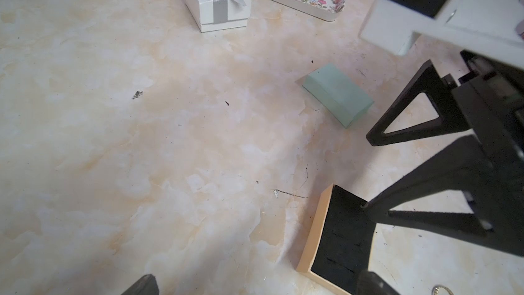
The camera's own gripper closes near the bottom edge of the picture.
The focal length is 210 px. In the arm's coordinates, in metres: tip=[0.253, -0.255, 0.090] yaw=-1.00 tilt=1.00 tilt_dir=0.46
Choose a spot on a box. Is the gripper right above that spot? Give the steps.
Box: pixel (219, 11)
Spot straight below the gripper: (238, 289)
Error right in the picture: about -0.043 m
Error up in the picture: about 0.307 m
Picture right, in the arm's axes = (cos(yaw), sin(yaw)) = (cos(-1.00), sin(-1.00)) = (0.540, -0.841)
Picture up, in the arm's axes = (-sin(yaw), cos(yaw)) = (0.841, 0.540)
Move = error right * picture right + error up * picture up = -0.043 * (0.540, -0.841) + 0.307 * (0.841, 0.540) = (0.235, 0.202) m
Target = tip + move = (0.253, -0.255) + (0.235, 0.202) = (0.488, -0.053) m
Length of the move = sqrt(0.235^2 + 0.202^2) = 0.310 m
Lined up (within 0.02 m)? 0.310 >= 0.02, so no
